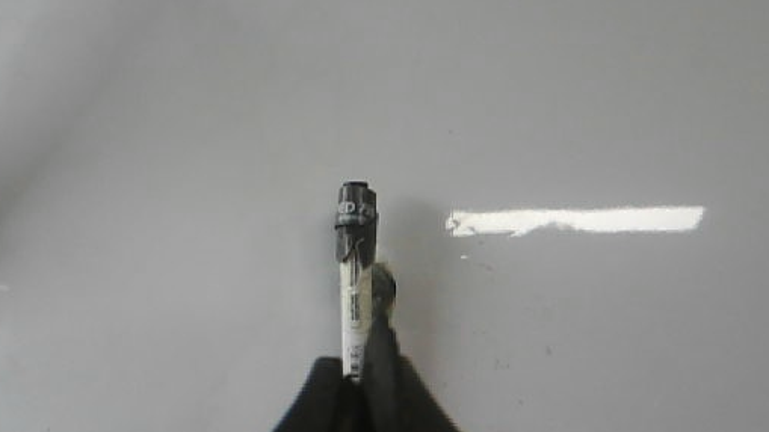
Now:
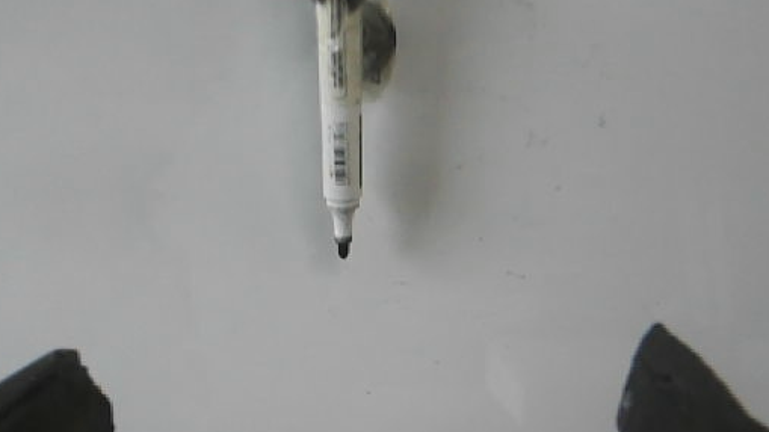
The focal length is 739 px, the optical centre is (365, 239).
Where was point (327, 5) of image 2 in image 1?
[348, 264]
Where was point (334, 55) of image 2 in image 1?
[352, 297]
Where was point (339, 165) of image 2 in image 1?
[354, 377]
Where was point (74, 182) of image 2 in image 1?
[150, 397]
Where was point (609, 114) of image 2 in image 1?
[553, 343]
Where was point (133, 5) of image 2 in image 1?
[212, 267]
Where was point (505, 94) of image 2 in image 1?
[476, 329]
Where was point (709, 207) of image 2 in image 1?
[639, 417]
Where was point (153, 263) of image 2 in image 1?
out of view
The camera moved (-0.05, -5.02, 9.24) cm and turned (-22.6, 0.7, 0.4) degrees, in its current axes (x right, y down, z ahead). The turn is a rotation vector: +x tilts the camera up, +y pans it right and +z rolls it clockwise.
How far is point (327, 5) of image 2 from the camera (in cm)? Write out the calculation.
Match in image 1: (348, 264)
Lens distortion: small
Without the rotation = (348, 264) rotated by (22.6, -0.7, -0.4) degrees = (336, -40)
Shift in y = -40 - 5 = -45 px
Pixels from centre = -40 - 239 = -279 px
Depth = (focal length * move down - pixels from centre * move ahead) / shift = (739 * (-5.02) - (-279) * 9.24) / (-45) = (-3709.78 - (-2577.96)) / (-45) = -1131.82 / (-45) = 25.2 cm
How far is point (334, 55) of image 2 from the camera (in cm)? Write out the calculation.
Match in image 1: (352, 297)
Lens distortion: small
Without the rotation = (352, 297) rotated by (22.6, -0.7, -0.4) degrees = (341, -3)
Shift in y = -3 - 55 = -58 px
Pixels from centre = -3 - 239 = -242 px
Depth = (focal length * move down - pixels from centre * move ahead) / shift = (739 * (-5.02) - (-242) * 9.24) / (-58) = (-3709.78 - (-2236.08)) / (-58) = -1473.7 / (-58) = 25.4 cm
